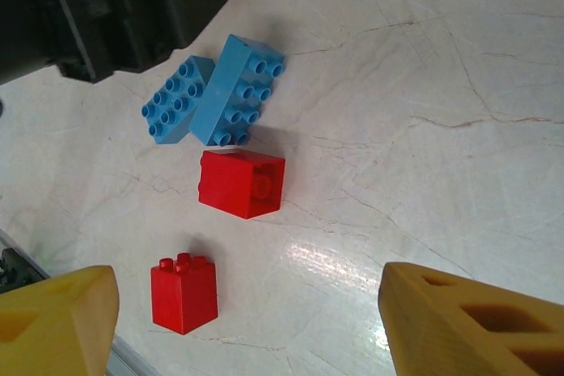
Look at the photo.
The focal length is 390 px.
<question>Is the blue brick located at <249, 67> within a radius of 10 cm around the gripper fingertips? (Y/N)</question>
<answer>N</answer>
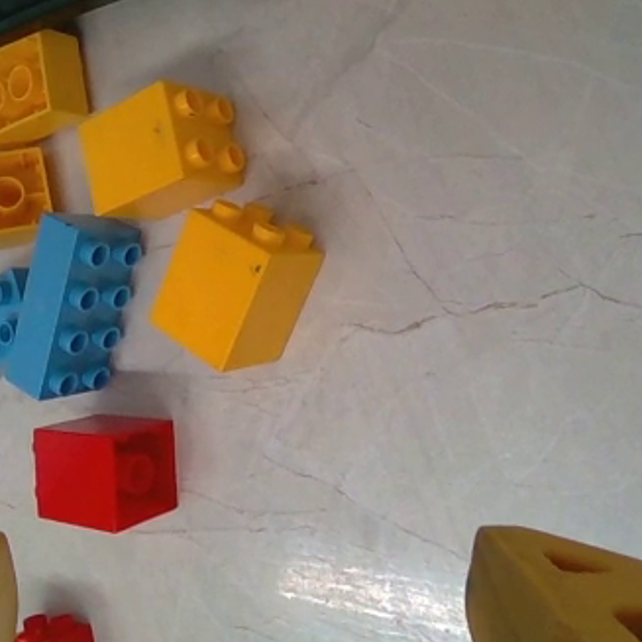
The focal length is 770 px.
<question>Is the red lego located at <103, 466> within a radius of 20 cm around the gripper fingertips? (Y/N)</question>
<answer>Y</answer>
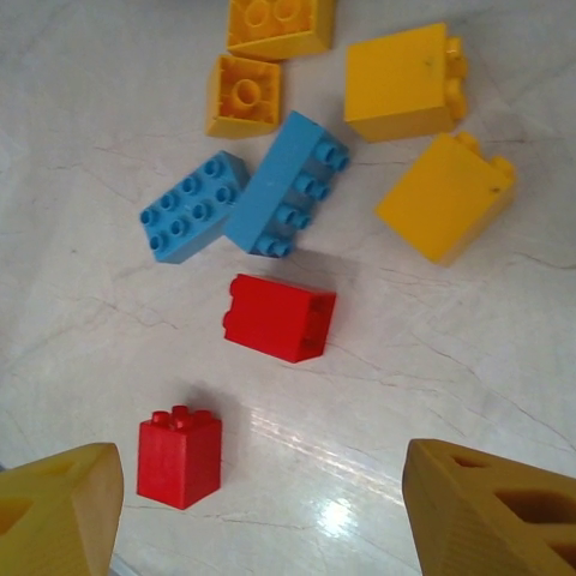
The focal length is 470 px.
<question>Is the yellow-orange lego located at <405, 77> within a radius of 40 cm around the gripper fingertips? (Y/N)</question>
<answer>Y</answer>
